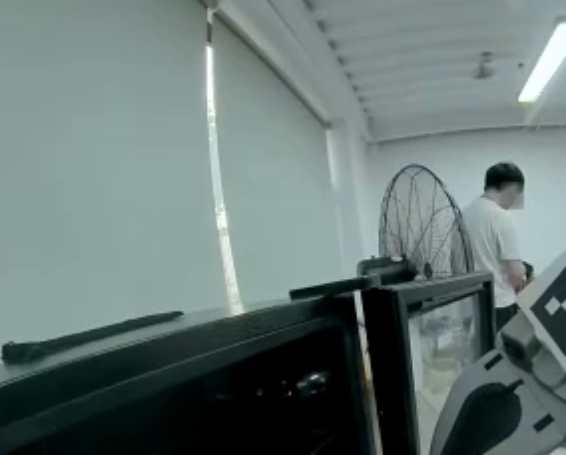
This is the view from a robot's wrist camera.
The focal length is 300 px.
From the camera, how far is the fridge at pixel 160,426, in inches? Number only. 15.2
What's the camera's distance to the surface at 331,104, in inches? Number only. 130.9
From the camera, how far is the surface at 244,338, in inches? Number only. 9.2
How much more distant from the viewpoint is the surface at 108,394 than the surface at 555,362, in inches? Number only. 1.6
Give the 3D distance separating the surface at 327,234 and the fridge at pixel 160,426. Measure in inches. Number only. 101.1
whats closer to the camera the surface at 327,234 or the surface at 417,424 surface at 417,424
